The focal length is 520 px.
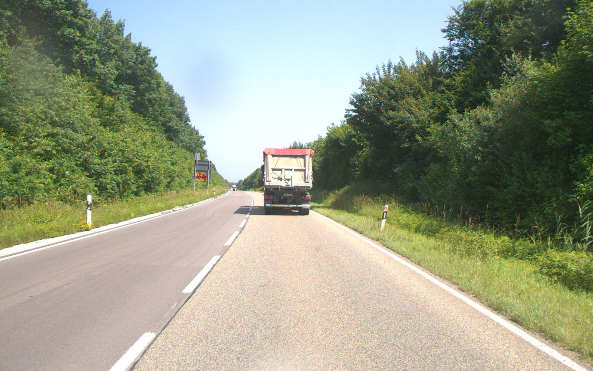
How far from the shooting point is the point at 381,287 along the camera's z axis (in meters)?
8.08

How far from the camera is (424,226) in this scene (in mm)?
18752

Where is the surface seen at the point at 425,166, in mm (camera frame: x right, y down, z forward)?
(7152, -982, 28913)

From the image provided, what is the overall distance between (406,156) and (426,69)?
5718 mm

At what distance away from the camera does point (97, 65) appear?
155ft

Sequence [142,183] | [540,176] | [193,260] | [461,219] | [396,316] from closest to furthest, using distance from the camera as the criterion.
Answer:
1. [396,316]
2. [193,260]
3. [540,176]
4. [461,219]
5. [142,183]

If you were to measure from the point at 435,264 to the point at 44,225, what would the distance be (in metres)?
12.6

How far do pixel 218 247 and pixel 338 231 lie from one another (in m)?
5.99

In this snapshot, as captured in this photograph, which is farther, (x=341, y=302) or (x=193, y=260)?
(x=193, y=260)

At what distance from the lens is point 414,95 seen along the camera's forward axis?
1272 inches

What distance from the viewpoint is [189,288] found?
7.76 metres

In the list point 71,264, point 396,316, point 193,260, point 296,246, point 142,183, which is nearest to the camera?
point 396,316

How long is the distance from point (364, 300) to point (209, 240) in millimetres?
8181

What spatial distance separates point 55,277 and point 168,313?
10.7 feet

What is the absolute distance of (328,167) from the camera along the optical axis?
198 ft

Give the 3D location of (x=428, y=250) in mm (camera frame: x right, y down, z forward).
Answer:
(3089, 1442, 12193)

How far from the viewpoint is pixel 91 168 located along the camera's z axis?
31484 mm

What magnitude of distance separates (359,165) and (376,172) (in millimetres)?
3783

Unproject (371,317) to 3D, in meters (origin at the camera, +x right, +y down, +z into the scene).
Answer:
(0.89, 1.49, 6.20)

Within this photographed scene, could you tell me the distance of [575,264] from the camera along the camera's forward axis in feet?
29.1

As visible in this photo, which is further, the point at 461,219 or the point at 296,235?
the point at 461,219

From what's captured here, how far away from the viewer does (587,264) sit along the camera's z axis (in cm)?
863
